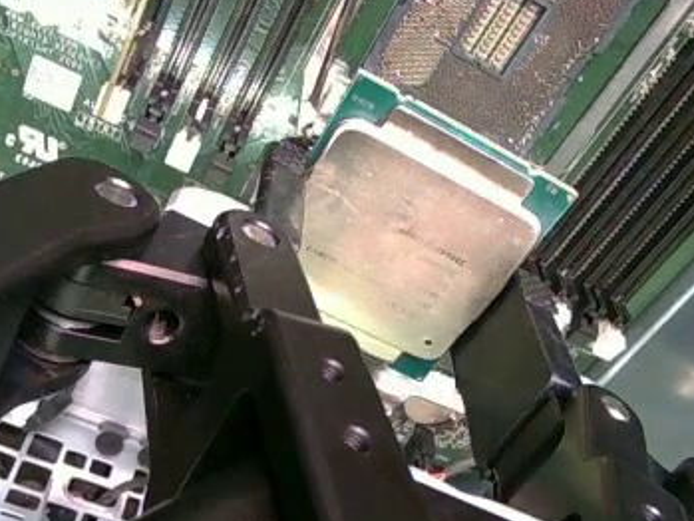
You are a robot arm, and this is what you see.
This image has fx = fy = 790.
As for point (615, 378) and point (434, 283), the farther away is point (615, 378).
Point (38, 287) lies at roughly 9.1 centimetres from the camera.
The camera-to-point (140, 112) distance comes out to 20.4 centimetres.
